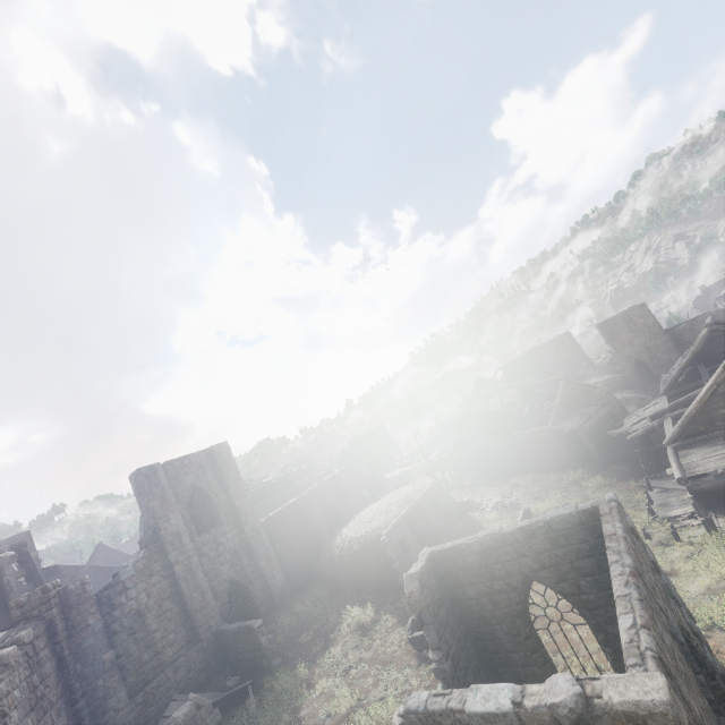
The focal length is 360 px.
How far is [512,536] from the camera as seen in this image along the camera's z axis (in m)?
10.4

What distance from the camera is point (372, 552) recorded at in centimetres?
2109

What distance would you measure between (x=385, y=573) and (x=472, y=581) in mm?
10664

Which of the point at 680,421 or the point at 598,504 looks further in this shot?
the point at 680,421

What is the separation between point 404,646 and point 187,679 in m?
10.8

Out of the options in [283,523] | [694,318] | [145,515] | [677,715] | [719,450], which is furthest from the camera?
[694,318]

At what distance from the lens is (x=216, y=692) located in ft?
53.4

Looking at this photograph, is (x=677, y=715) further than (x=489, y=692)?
No

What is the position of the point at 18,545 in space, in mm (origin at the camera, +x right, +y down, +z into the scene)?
(-21577, 11482, 22750)

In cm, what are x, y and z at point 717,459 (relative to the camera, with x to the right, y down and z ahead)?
(1555, 424, 1588)

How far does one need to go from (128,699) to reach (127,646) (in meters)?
1.94

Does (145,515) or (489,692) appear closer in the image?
(489,692)

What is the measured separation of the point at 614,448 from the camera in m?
29.2

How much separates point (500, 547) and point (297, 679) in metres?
12.3

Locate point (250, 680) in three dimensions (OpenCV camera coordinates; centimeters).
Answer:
(-493, 1404, 1602)

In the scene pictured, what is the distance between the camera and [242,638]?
58.3 ft

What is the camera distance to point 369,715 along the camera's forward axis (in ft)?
42.2

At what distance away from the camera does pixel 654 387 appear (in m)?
44.1

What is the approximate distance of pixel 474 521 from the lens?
24.8 meters

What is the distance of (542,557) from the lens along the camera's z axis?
394 inches

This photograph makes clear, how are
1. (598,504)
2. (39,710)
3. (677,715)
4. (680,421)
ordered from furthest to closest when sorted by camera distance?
(680,421), (39,710), (598,504), (677,715)

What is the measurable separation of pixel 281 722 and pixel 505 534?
38.0 feet

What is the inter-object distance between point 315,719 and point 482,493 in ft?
71.2
